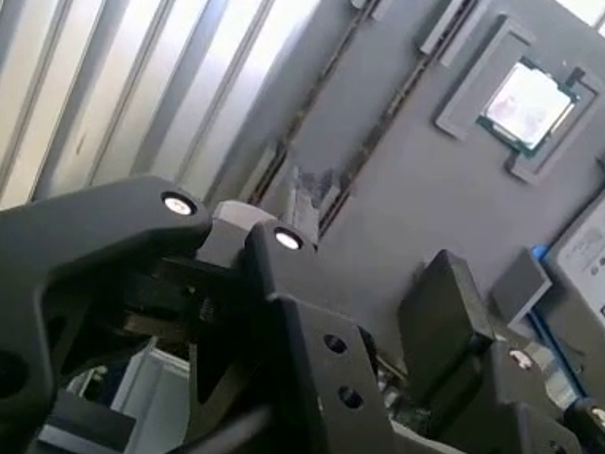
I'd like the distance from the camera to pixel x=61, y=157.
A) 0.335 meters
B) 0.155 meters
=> A
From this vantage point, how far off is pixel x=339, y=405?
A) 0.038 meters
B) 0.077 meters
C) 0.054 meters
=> B
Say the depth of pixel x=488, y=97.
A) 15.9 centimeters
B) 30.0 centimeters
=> B
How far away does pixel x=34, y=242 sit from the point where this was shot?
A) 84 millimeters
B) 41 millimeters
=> A
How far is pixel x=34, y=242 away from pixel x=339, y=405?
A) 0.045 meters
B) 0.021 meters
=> A
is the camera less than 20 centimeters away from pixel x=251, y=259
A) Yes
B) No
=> A
